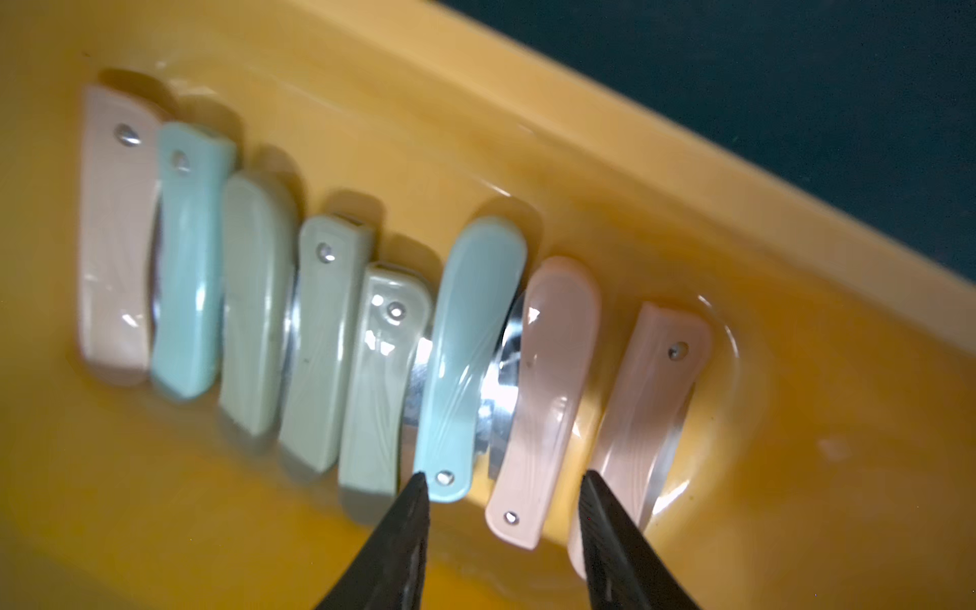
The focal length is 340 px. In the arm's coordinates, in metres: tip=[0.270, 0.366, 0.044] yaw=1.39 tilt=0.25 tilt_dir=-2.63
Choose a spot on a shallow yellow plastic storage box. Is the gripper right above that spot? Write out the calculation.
Shallow yellow plastic storage box: pixel (408, 119)
Spot straight below the gripper: (500, 449)
Gap right in the image ~ -0.028 m
Gap up in the image ~ 0.094 m
Image right, in the arm's axes = (cos(yaw), sin(yaw)) = (cos(1.39), sin(1.39)) = (0.180, 0.984)
Image up, in the arm's axes = (-sin(yaw), cos(yaw)) = (-0.984, 0.180)
Move = gap right * image right + gap up * image up = -0.028 * (0.180, 0.984) + 0.094 * (-0.984, 0.180) = (-0.098, -0.011) m
Goal = tip + move = (0.270, 0.366) + (-0.098, -0.011) = (0.172, 0.355) m
Length of the move = sqrt((-0.098)**2 + (-0.011)**2) = 0.099 m
Lined up (within 0.02 m)? 0.099 >= 0.02, so no
